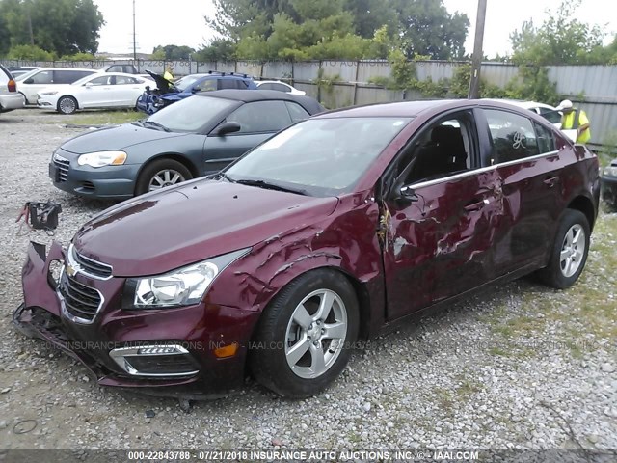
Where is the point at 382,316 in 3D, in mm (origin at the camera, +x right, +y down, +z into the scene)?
(445, 515, 3395)

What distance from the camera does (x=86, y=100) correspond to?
21.0m

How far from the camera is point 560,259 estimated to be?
4703mm

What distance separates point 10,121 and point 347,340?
18.6 meters

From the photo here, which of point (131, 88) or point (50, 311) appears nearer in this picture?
point (50, 311)

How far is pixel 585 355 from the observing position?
3809 millimetres

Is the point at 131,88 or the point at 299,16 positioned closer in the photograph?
the point at 131,88

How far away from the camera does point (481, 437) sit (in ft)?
9.57

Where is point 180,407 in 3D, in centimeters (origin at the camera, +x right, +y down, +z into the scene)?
(-69, 96, 305)

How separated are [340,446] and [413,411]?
525 millimetres

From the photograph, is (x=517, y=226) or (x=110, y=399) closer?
(x=110, y=399)

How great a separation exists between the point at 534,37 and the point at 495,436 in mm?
14753

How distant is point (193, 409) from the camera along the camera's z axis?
3055 mm

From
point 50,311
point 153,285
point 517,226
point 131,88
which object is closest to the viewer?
point 153,285

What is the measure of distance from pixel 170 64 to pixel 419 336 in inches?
1351

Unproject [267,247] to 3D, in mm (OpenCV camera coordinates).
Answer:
(-213, 83, 2928)

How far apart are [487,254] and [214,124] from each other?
178 inches

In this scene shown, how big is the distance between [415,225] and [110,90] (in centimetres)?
2006

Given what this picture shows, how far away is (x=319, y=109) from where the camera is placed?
834 centimetres

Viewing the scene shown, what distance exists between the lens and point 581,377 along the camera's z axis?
3529mm

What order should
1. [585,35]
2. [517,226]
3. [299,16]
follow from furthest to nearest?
[299,16], [585,35], [517,226]

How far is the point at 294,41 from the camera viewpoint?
29.4 metres

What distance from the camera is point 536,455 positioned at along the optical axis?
2801 millimetres
